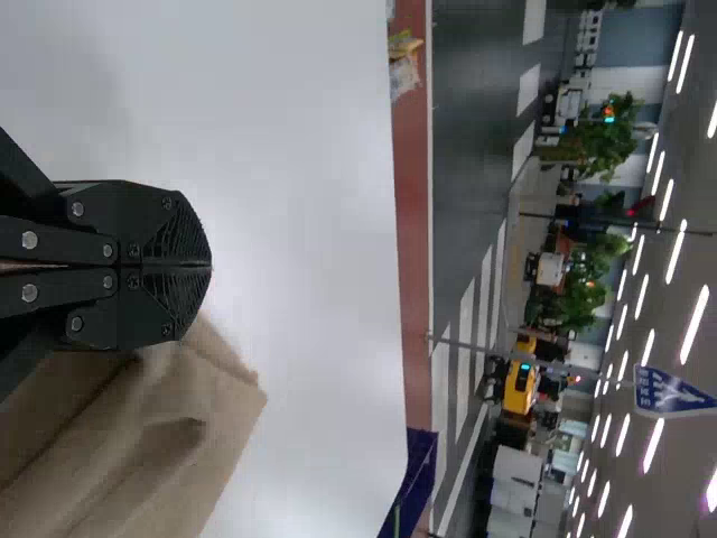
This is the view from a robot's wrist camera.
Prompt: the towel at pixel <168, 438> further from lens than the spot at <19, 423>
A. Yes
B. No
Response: A.

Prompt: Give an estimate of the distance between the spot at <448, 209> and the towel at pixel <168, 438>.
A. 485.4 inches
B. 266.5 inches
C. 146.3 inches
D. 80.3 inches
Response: C.

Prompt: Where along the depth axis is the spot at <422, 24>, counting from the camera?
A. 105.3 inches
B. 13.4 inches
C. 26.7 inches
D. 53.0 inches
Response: A.

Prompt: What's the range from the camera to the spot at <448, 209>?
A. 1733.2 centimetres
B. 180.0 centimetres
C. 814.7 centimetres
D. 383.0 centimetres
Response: D.

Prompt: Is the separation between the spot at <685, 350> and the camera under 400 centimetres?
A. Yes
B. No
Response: B.

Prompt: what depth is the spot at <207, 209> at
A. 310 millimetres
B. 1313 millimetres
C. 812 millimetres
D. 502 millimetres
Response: A.

